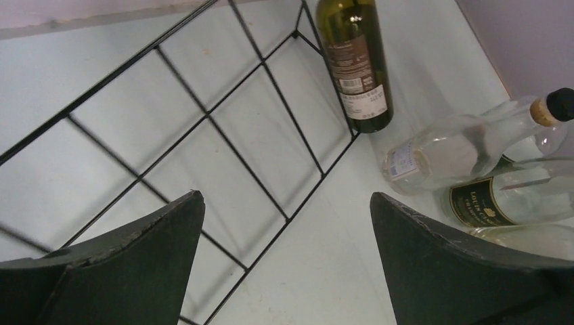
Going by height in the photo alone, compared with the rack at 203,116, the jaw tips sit lower.
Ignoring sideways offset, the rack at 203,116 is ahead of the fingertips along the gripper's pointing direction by 25.8 cm.
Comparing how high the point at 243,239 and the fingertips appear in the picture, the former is lower.
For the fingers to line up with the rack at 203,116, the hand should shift 12.8 cm left.
